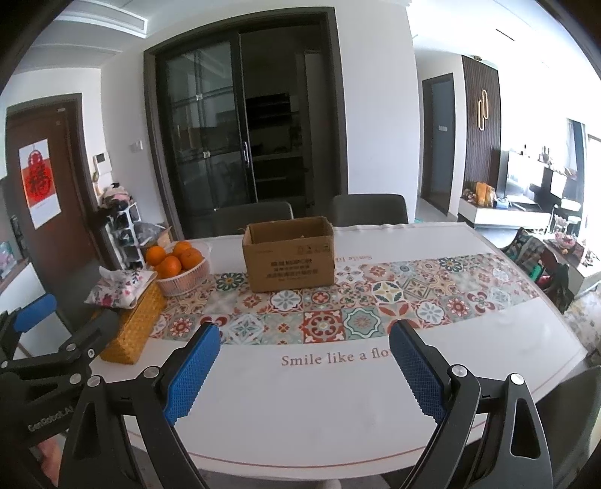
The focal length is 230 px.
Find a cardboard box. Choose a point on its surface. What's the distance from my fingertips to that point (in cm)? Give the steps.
Where the fingertips would meet: pixel (305, 322), depth ≈ 12.9 cm
Cardboard box: pixel (289, 257), depth ≈ 57.7 cm
Ahead = object depth - fingertip depth = 57.7 - 12.9 = 44.8 cm
Right of the fingertips ≈ -3.8 cm
Down from the fingertips ≈ -4.0 cm
Distance = √(ahead² + right² + down²) = √(44.8² + (-3.8)² + (-4.0)²) = 45.1 cm
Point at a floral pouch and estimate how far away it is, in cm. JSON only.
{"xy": [119, 288], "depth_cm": 45.0}
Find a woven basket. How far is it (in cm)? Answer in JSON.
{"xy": [131, 330], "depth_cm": 42.4}
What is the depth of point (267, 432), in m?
0.307
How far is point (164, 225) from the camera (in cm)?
180.4
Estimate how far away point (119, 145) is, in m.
1.389
